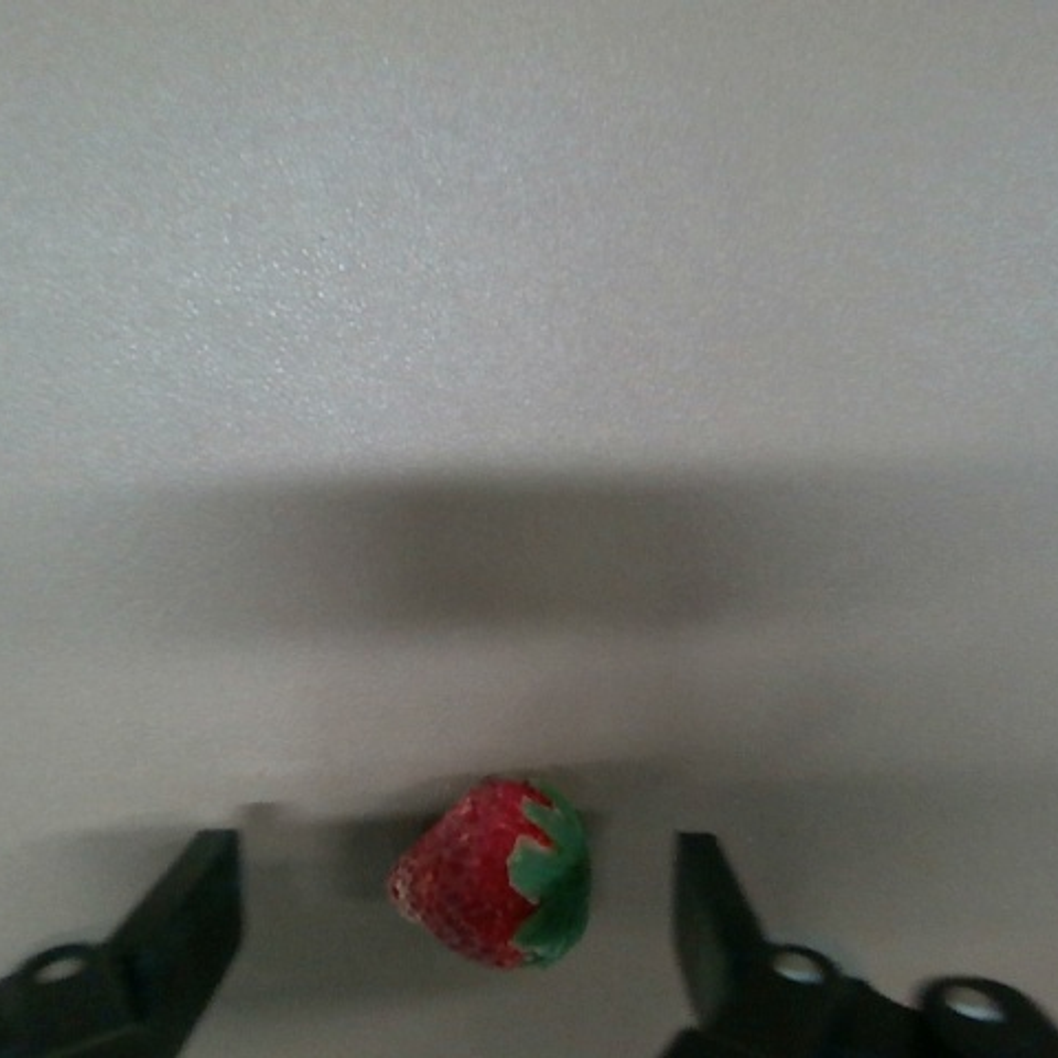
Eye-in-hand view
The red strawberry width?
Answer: 3.0 cm
